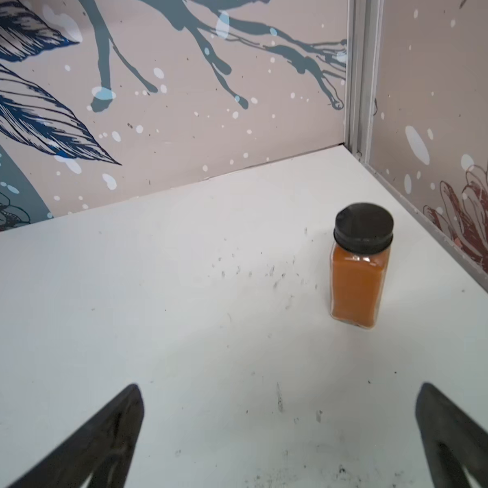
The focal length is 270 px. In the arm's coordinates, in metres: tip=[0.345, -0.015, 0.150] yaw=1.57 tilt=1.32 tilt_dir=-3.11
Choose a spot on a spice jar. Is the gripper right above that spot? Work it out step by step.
Spice jar: at (360, 271)
Going straight down, the gripper lands at: (301, 486)
Gap right in the picture ≈ 0.054 m
Gap up in the picture ≈ 0.105 m
Picture right, in the arm's axes = (cos(yaw), sin(yaw)) = (cos(1.57), sin(1.57)) = (0.001, 1.000)
Picture up, in the arm's axes = (-sin(yaw), cos(yaw)) = (-1.000, 0.001)
Move = gap right × picture right + gap up × picture up = 0.054 × (0.001, 1.000) + 0.105 × (-1.000, 0.001) = (-0.105, 0.054) m
New position = tip + move = (0.345, -0.015) + (-0.105, 0.054) = (0.240, 0.039) m
Distance to move = √((-0.105)² + 0.054²) = 0.118 m
Lined up (within 0.02 m)? 0.118 ≥ 0.02, so no
